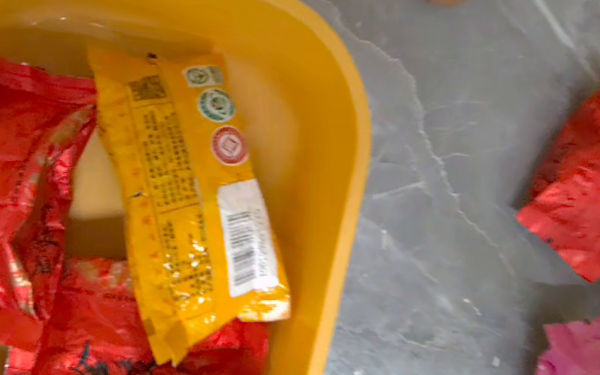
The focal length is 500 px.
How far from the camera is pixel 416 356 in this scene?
266 millimetres

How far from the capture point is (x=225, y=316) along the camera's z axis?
189mm

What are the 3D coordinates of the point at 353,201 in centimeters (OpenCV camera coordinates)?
(1.9, 0.4, 18.1)

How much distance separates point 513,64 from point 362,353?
0.167m

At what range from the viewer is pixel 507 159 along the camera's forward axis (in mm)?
280

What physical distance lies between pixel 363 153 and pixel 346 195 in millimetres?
15

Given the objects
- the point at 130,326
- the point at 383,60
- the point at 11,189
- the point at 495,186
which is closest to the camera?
the point at 11,189

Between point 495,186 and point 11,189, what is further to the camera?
point 495,186

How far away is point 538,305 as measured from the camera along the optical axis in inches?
11.29

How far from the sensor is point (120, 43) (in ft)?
0.707

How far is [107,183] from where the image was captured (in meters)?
0.216

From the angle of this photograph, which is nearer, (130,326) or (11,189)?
(11,189)

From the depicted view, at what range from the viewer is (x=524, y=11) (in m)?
0.281

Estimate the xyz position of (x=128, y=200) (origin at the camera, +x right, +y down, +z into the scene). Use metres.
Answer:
(-0.059, 0.004, 0.172)

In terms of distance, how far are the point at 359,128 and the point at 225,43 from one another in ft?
0.246

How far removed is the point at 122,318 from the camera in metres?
0.191

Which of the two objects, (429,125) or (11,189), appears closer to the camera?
(11,189)

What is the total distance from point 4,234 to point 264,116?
11.6cm

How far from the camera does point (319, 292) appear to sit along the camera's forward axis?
18.3 centimetres

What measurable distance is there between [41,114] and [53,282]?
0.194 feet

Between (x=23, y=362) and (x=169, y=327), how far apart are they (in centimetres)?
6.8

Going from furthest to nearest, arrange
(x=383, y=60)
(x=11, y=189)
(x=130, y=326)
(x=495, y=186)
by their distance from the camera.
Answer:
(x=495, y=186)
(x=383, y=60)
(x=130, y=326)
(x=11, y=189)

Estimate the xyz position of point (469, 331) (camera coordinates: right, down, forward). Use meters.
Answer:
(0.089, 0.070, 0.274)
